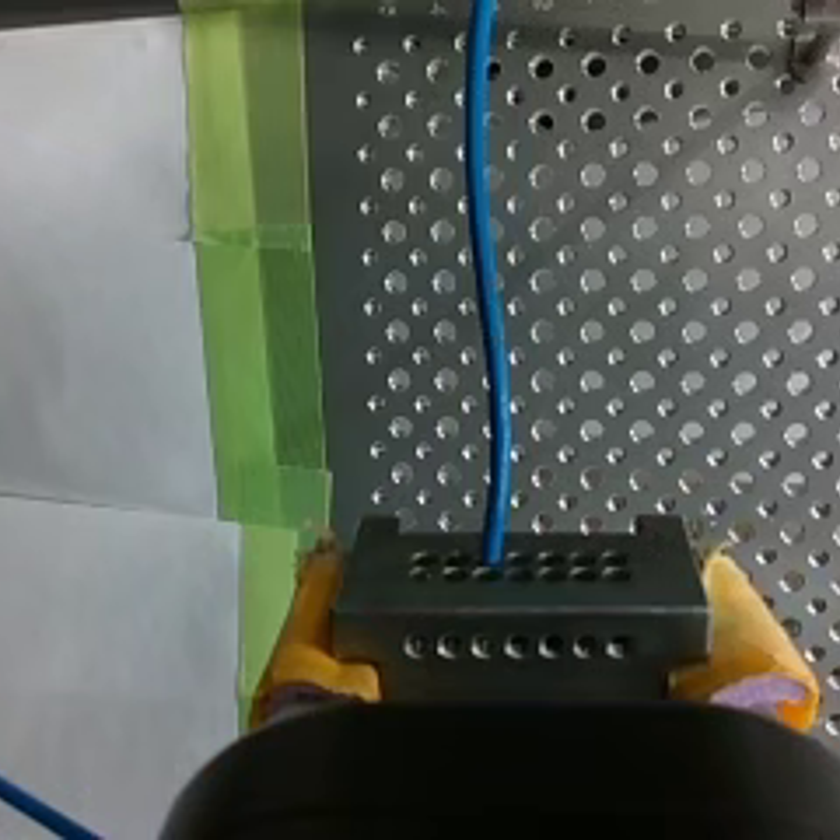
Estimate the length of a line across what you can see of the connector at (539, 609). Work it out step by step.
True span ~ 4.1 cm
Edges: (334, 609), (705, 609)
Span in the image = 705 - 334 = 371 px
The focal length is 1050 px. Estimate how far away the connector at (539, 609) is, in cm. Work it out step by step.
Depth = focal length * true span / span in the image = 1050 * 4.1 / 371 = 11.6 cm
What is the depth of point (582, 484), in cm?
43.0
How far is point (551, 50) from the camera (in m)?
0.399
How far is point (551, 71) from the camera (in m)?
0.401
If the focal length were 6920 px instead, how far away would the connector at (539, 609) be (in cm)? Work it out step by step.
Depth = focal length * true span / span in the image = 6920 * 4.1 / 371 = 76.5 cm
